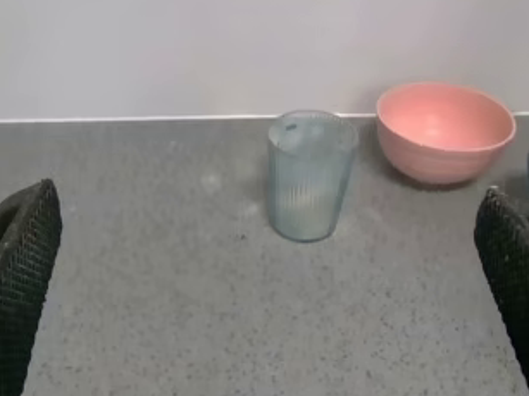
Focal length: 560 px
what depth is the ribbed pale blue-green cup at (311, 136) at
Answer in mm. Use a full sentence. The ribbed pale blue-green cup at (311, 136) sits 553 mm from the camera.
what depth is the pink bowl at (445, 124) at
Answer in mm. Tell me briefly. The pink bowl at (445, 124) sits 660 mm from the camera.
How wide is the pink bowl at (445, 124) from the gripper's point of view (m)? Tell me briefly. For the pink bowl at (445, 124), the width is 0.141 m.
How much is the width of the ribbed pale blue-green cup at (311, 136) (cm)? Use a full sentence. Edge to edge, the ribbed pale blue-green cup at (311, 136) spans 7.4 cm.
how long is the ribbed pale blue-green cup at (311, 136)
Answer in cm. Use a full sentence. The true length of the ribbed pale blue-green cup at (311, 136), not its pixel size, is 12.8 cm.
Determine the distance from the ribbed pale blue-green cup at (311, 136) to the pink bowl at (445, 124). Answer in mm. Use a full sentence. The pink bowl at (445, 124) lies at a distance from the ribbed pale blue-green cup at (311, 136) of about 210 mm.
